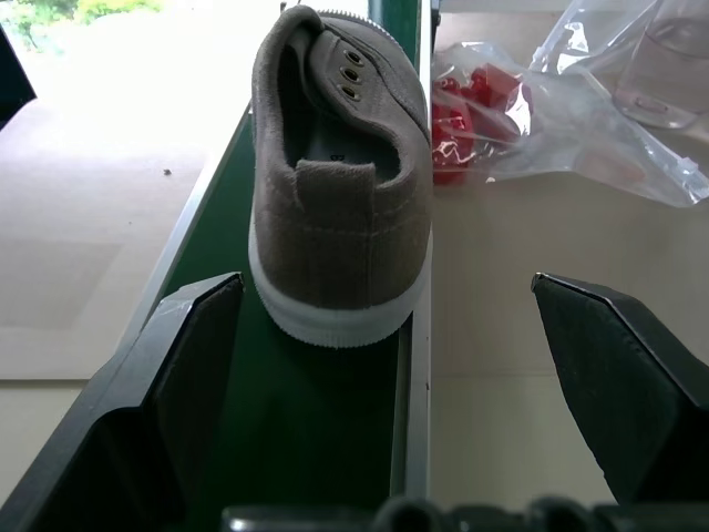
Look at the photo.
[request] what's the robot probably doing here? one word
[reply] Grasping
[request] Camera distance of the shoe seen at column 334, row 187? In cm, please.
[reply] Approximately 8.3 cm.
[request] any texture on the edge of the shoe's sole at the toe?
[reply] Fine ridges
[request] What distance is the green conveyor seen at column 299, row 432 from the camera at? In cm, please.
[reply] 10.5 cm, roughly.
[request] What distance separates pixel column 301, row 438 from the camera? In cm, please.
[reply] I'd say 10.5 cm.
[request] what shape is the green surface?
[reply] Long, straight strip
